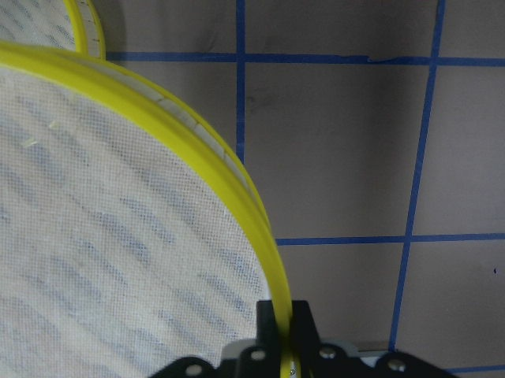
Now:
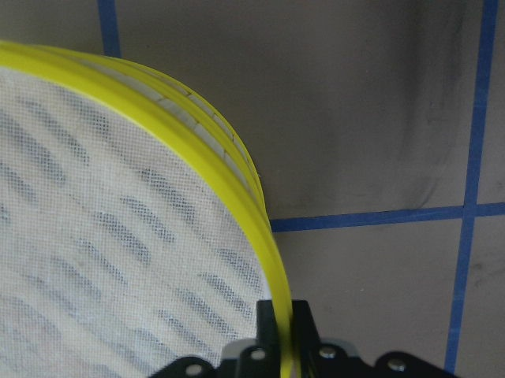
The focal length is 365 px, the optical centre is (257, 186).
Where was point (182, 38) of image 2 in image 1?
out of view
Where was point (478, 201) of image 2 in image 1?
[246, 51]
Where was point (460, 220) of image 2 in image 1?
[235, 63]
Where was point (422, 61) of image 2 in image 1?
out of view
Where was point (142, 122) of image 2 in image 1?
moved
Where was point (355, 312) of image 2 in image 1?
hidden
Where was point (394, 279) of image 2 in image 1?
[195, 102]
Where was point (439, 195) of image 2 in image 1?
[219, 44]
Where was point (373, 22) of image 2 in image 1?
out of view
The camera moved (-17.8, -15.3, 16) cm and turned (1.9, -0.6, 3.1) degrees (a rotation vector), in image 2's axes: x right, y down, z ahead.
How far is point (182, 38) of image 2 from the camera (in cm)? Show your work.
Match in image 1: out of view, so can't triangulate
Depth by eye ≈ 22.2 cm
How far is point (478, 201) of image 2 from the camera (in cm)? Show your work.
Match in image 1: (246, 51)
Lens distortion: small
Without the rotation = (246, 51) rotated by (-1.9, 0.6, -3.1) degrees = (243, 65)
Disparity in x = 243 - 478 = -235 px
Pixels from centre = 243 - 257 = -14 px
Depth = (focal length · move right - pixels from centre · move ahead) / disparity = (365 · (-17.8) - (-14) · 16) / (-235) = (-6497 - (-224)) / (-235) = -6273 / (-235) = 26.7 cm
